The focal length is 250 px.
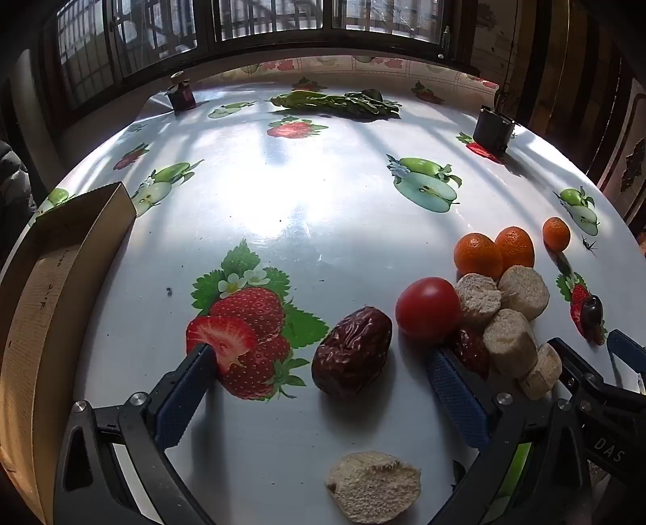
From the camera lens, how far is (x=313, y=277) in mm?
139

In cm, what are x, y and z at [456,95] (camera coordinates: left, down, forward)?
(-31.8, -41.7, 41.1)

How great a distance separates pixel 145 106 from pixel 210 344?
2.106 ft

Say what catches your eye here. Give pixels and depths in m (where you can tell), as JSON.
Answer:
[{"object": "pale spongy chunk", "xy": [374, 487]}, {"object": "small red tomato", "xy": [429, 308], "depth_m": 0.101}, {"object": "wrinkly dark red date", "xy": [352, 351], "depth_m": 0.089}, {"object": "cardboard box", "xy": [61, 259]}, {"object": "table", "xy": [323, 194], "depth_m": 0.184}]

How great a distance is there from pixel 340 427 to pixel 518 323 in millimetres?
94

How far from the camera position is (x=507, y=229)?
0.415 ft

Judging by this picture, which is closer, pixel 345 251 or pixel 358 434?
pixel 358 434

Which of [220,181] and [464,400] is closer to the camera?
[464,400]

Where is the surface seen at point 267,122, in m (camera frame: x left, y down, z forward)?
(0.075, -0.206, 0.291)

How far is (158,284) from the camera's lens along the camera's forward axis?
0.445 feet

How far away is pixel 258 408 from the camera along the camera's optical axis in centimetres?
9.7

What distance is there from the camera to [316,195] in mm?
183

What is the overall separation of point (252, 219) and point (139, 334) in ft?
0.358

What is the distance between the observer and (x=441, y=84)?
1.319ft

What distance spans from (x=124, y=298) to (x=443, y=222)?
235mm

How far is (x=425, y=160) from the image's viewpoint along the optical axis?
0.228 metres

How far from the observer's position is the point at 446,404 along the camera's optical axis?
0.083 m

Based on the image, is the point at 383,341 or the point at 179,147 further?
the point at 179,147
